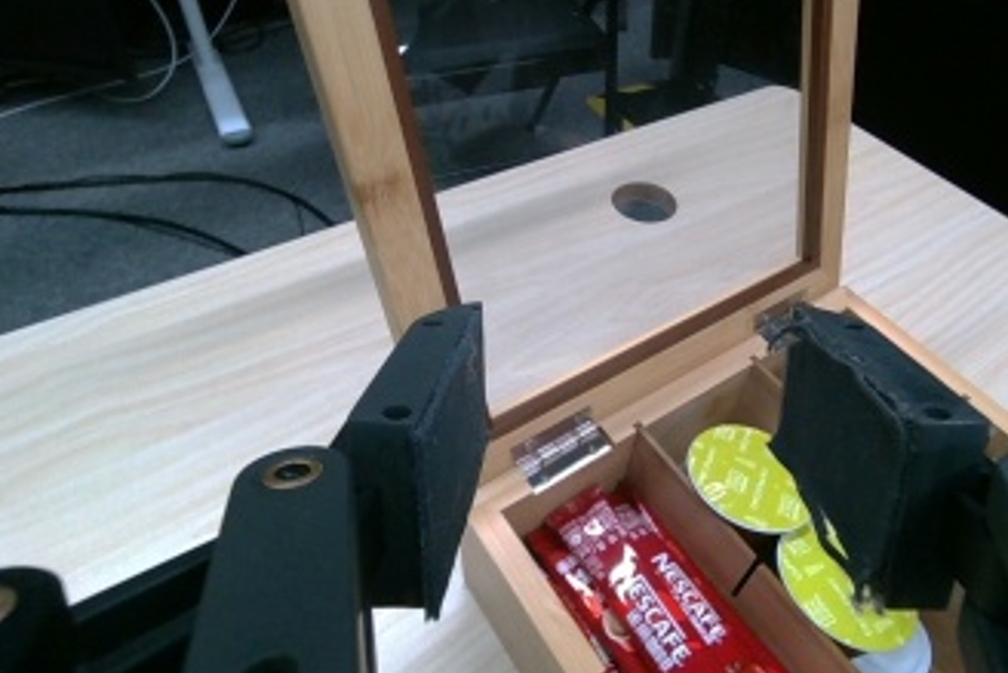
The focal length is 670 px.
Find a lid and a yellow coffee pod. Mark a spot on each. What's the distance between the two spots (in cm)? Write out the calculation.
Lid: at (656, 232), depth ≈ 27.2 cm
Yellow coffee pod: at (745, 487), depth ≈ 26.1 cm
Offset in the image plane ≈ 10.7 cm
Depth offset = 27.2 − 26.1 = 1.1 cm
Distance = √(offset in the image plane² + depth offset²) = √(10.7² + 1.1²) = 10.8 cm
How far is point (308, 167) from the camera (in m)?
1.531
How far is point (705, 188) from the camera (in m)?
0.281
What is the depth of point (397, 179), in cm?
19.5
